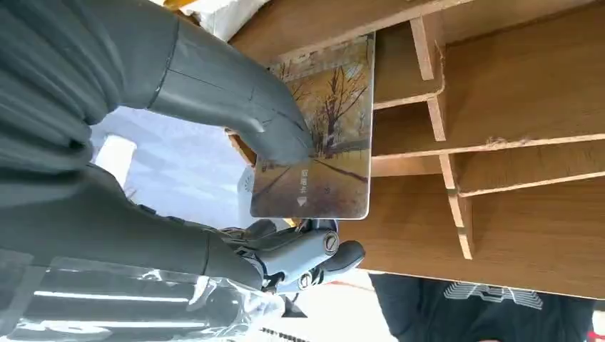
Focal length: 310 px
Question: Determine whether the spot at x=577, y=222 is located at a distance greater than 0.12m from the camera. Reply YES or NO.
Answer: YES

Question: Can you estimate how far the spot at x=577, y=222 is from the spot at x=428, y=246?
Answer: 0.086m

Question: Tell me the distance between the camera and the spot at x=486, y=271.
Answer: 0.194m

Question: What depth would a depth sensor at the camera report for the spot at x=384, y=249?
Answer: 0.234m

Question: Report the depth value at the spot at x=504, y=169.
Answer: 0.144m

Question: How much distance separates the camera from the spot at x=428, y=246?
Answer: 0.218m

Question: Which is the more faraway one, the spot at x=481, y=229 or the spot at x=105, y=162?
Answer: the spot at x=105, y=162

